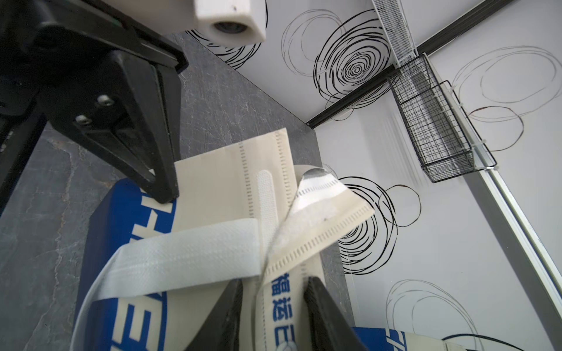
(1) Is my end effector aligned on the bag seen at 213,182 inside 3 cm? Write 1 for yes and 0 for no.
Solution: 0
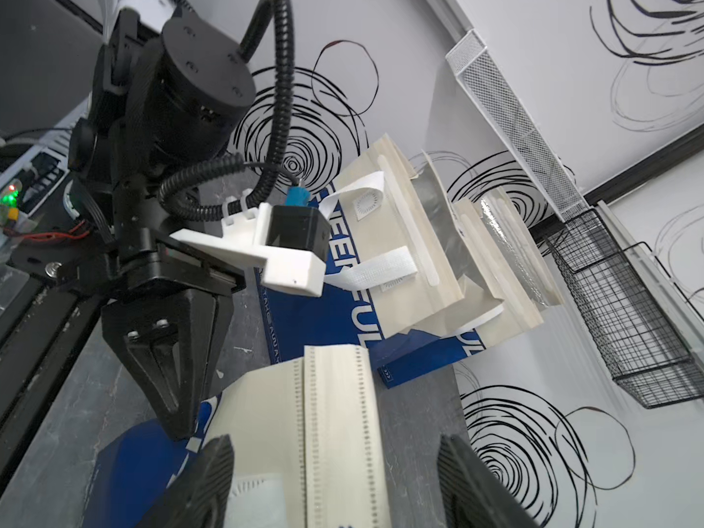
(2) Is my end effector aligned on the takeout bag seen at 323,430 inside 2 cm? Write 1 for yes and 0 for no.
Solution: 0
